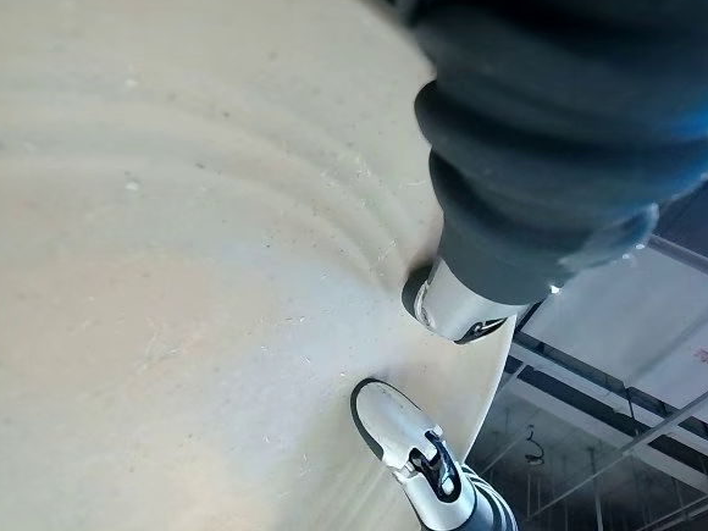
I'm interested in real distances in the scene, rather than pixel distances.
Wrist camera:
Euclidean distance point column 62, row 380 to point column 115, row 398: 1.8 centimeters.
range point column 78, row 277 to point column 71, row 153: 3.9 centimeters.
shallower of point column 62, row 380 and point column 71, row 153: Point column 71, row 153.
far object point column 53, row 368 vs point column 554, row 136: Point column 53, row 368.
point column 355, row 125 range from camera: 12.8 centimeters.
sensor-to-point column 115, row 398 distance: 14.0 centimeters.
